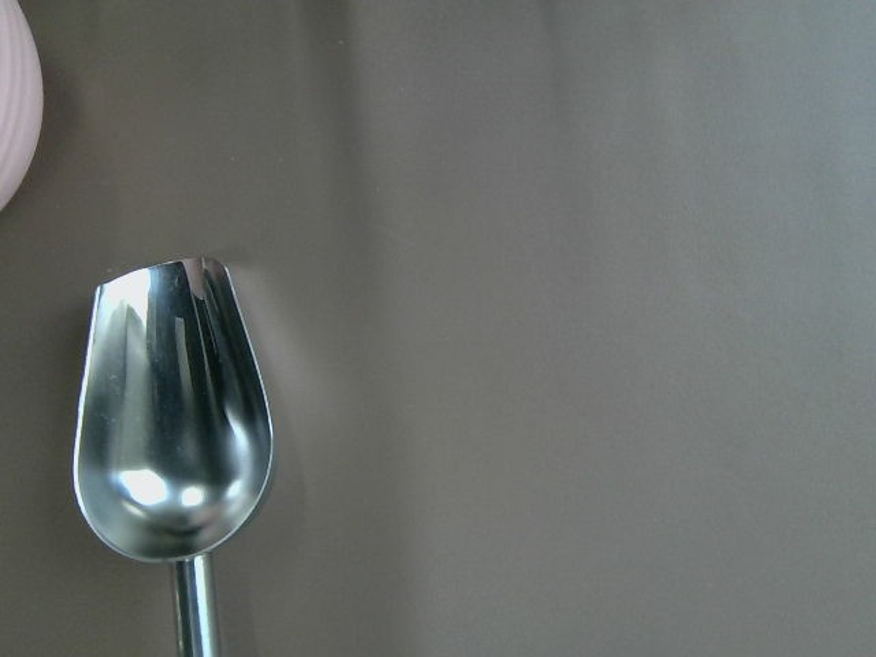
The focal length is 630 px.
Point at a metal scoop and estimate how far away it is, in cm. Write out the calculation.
Pixel: (174, 441)
Endpoints: (74, 457), (271, 457)
Size in pixels = 271 − 74 = 197 px
Actual size ≈ 9.6 cm
Depth = focal length × actual size / size in pixels = 630 × 9.6 / 197 = 30.7 cm
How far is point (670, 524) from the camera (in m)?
0.322
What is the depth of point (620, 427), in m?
0.324
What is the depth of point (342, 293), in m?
0.333
